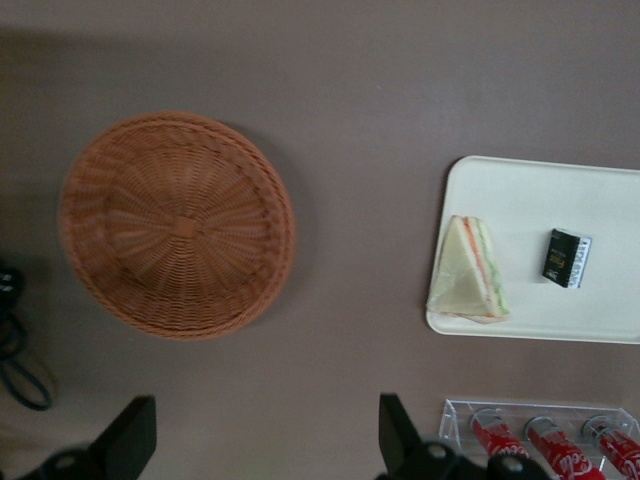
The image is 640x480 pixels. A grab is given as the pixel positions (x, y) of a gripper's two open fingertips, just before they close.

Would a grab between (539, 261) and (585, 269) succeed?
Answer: Yes

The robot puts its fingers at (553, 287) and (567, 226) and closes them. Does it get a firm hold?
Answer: Yes

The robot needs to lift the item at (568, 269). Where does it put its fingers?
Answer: [[554, 287], [572, 227]]

